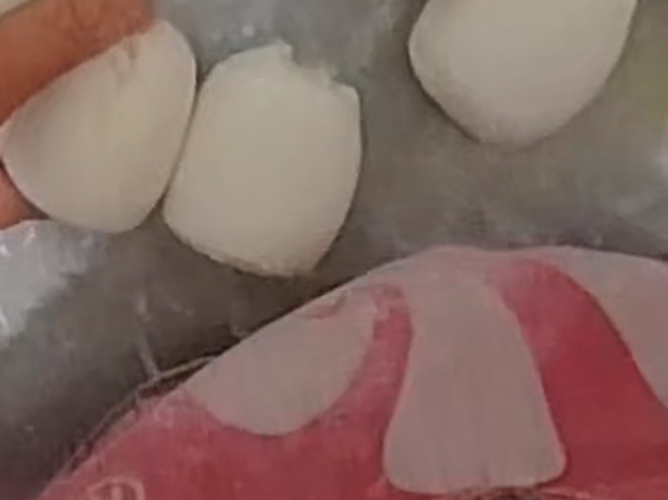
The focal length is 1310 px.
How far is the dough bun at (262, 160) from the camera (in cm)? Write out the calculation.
Edges: (290, 46), (218, 262)
Real span: about 6.7 cm
Span in the image = sqrt((290 - 218)^2 + (262 - 46)^2) = 228 px
Distance = focal length * real span / span in the image = 1310 * 6.7 / 228 = 38.5 cm
